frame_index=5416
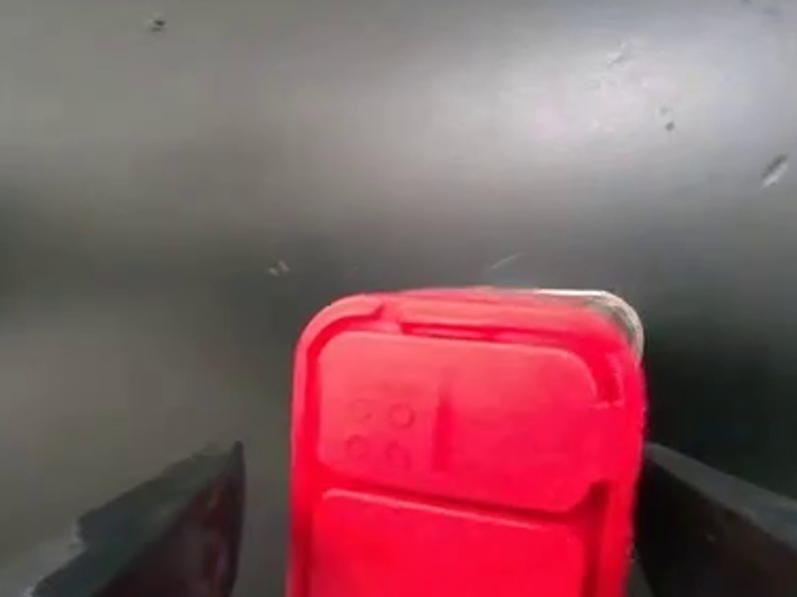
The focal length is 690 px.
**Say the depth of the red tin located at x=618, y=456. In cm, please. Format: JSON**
{"result_cm": 8.0}

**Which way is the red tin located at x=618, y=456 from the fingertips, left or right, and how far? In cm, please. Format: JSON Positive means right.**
{"right_cm": 1.8}

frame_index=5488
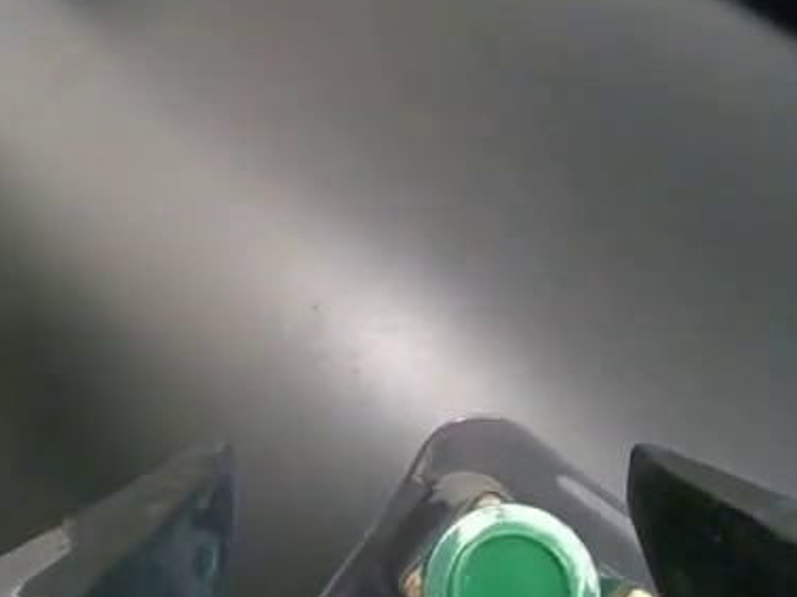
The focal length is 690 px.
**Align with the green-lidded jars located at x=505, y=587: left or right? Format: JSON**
{"result": "right"}

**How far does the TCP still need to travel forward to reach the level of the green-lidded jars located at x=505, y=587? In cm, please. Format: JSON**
{"result_cm": 4.4}

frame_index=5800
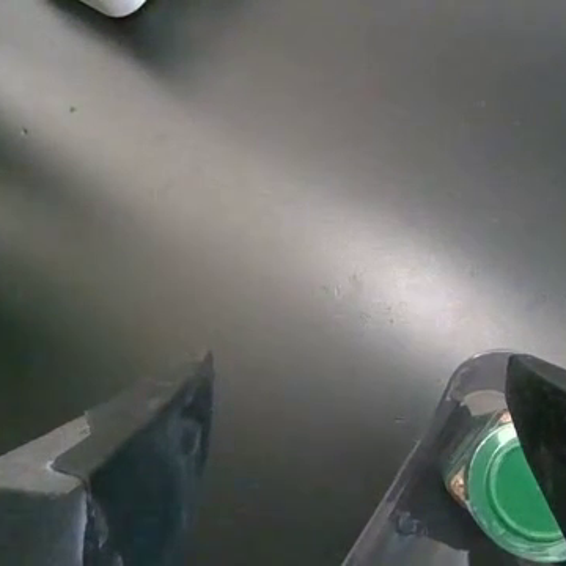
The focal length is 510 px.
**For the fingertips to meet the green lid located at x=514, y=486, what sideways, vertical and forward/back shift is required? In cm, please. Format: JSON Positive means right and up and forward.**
{"right_cm": 5.5, "up_cm": -6.5, "forward_cm": 3.8}

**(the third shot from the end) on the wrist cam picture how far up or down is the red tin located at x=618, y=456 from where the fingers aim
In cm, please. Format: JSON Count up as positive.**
{"up_cm": 1.6}

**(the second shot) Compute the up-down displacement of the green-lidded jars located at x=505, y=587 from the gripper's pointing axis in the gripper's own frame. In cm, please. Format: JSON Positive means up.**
{"up_cm": -6.0}

